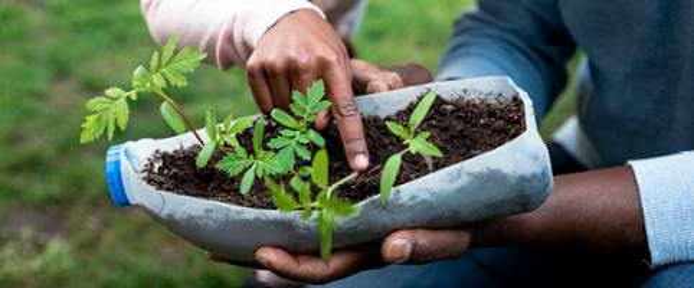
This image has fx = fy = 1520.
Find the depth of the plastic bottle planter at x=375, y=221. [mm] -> 873
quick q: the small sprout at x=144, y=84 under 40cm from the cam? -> no
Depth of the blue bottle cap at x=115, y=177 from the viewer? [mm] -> 925
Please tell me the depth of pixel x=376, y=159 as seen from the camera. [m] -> 0.923
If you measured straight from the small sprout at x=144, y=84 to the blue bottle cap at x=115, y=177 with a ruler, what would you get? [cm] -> 6.4
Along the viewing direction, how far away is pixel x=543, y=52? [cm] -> 118.6
